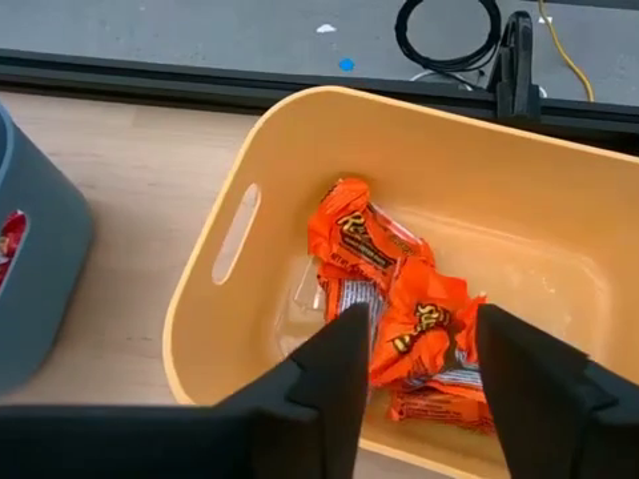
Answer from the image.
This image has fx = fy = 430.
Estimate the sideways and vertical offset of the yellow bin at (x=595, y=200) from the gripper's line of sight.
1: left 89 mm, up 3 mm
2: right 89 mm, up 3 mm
2

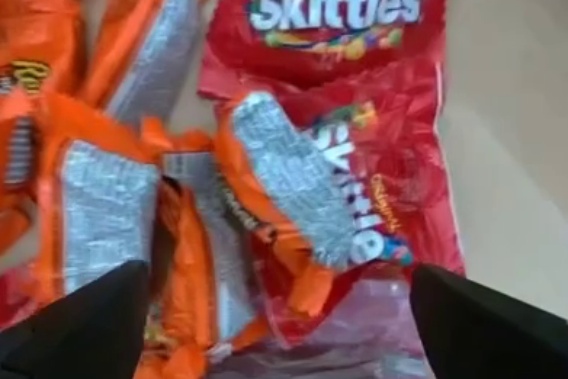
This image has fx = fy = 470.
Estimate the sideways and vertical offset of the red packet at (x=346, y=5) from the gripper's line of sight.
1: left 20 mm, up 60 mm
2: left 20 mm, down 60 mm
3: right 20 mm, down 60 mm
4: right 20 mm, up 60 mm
4

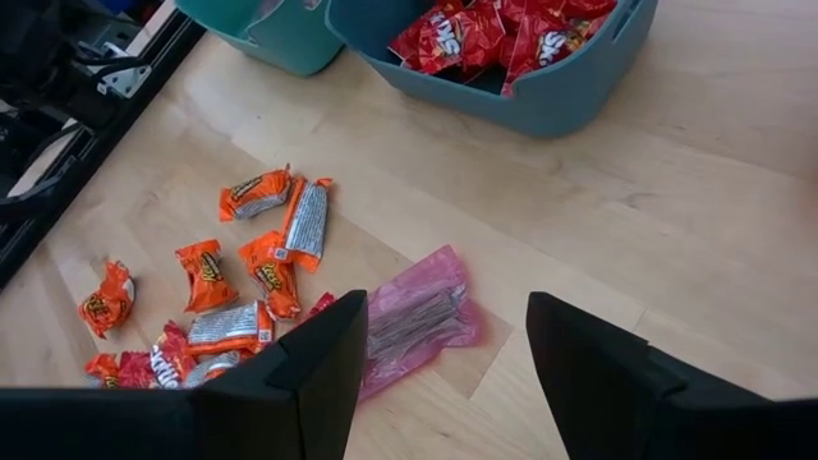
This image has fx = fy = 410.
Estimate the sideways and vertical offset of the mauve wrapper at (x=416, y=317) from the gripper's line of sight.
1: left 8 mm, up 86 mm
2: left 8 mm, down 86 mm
2

